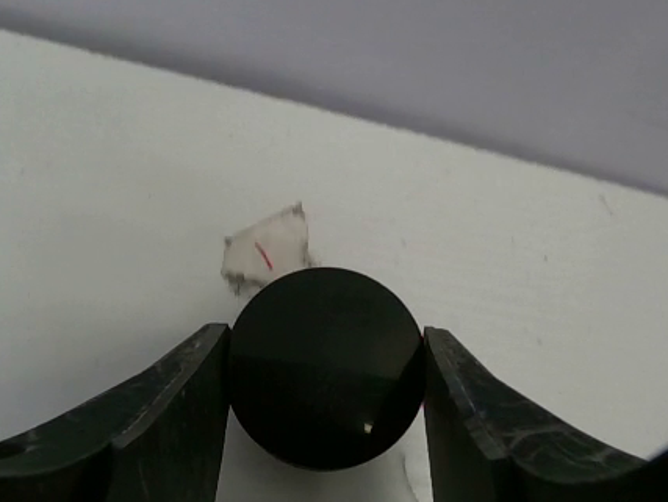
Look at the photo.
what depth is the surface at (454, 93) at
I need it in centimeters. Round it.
19

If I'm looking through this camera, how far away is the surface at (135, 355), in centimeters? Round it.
16

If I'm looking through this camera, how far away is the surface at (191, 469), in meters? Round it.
0.11

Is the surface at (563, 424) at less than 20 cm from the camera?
yes

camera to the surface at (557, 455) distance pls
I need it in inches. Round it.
3

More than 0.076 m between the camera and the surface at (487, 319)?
yes

